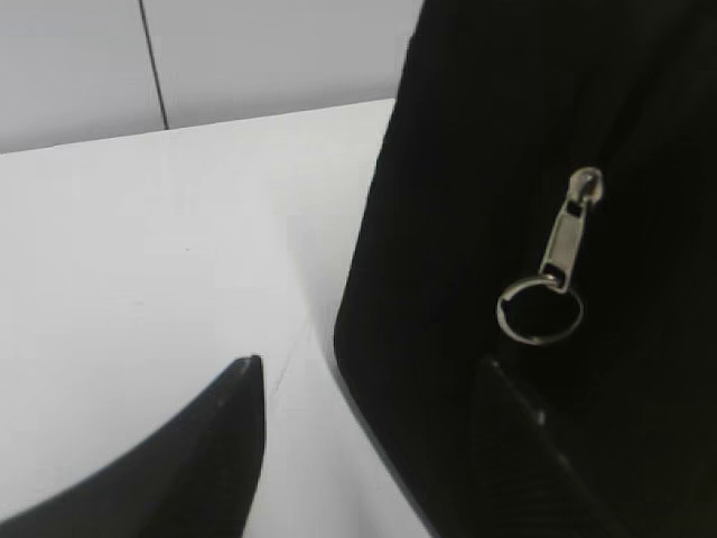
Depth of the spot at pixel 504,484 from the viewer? 98 mm
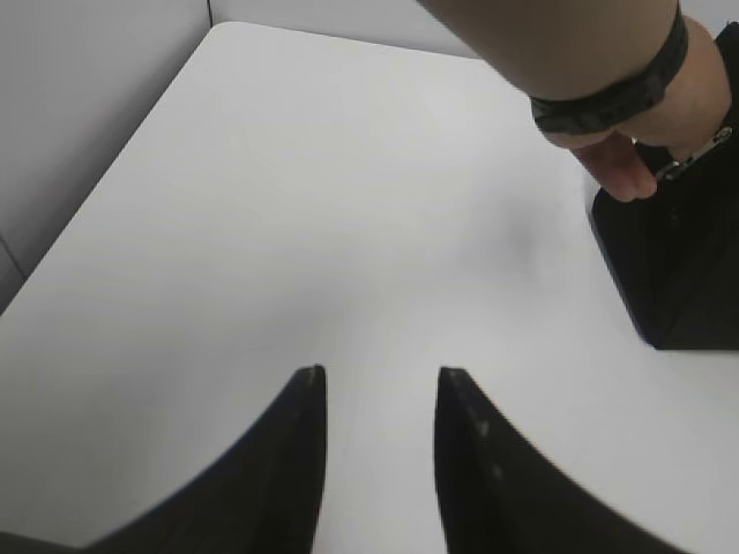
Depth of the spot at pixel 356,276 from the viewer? 443 mm
